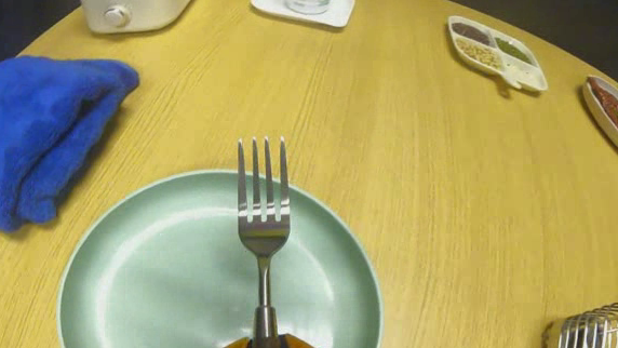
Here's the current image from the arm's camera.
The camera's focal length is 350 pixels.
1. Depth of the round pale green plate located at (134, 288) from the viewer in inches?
7.6
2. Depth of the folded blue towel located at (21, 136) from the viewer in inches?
7.1
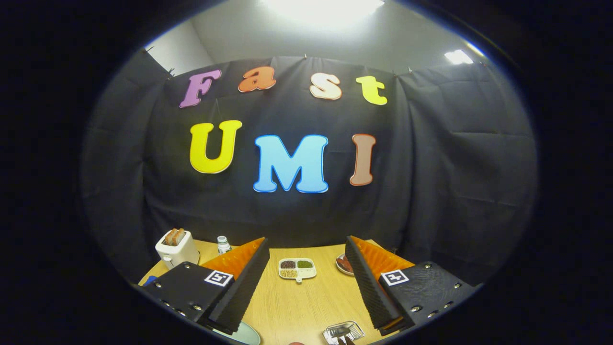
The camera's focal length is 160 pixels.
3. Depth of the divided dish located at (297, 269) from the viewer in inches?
22.1
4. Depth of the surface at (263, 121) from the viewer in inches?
27.3
